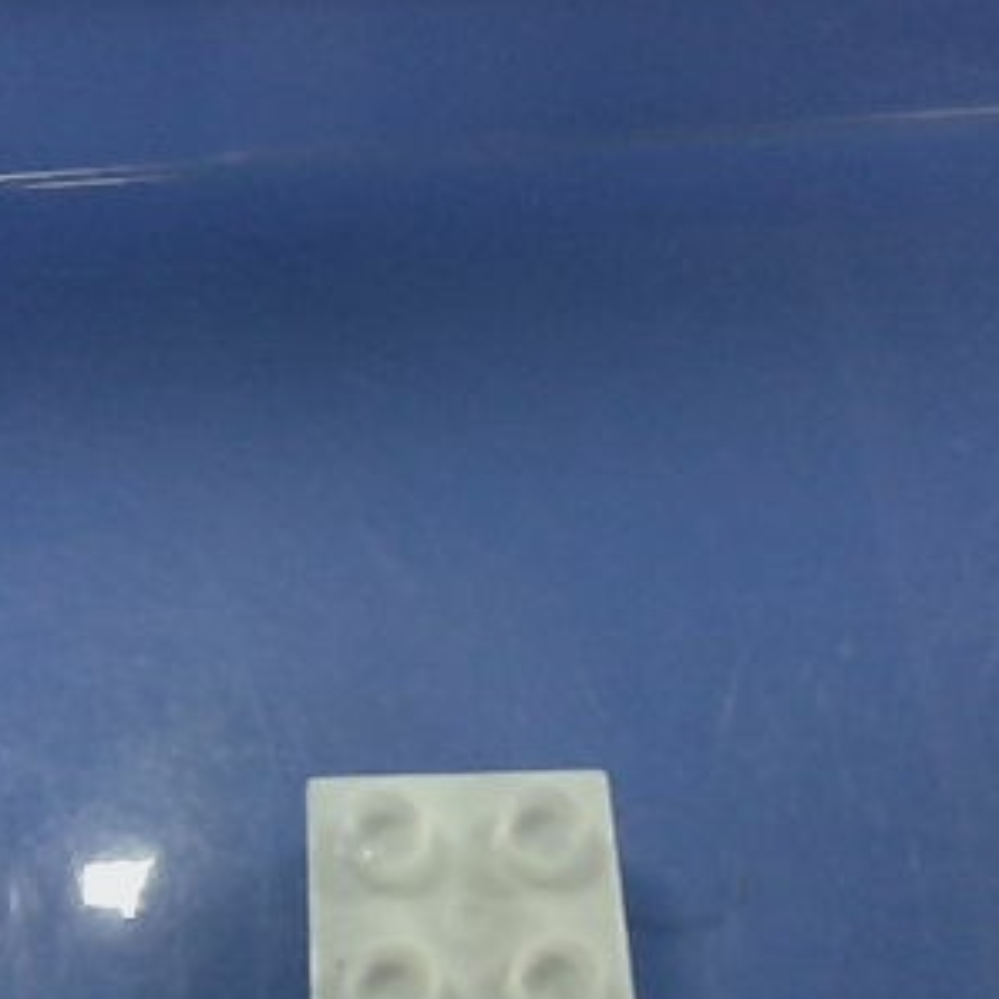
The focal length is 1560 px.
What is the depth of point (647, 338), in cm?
21.7
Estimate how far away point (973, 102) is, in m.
0.236
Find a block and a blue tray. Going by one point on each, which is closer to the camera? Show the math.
Block: pixel (469, 936), depth ≈ 15.7 cm
Blue tray: pixel (65, 381), depth ≈ 21.2 cm
Depths: 15.7 < 21.2
Answer: block
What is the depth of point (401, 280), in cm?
22.1
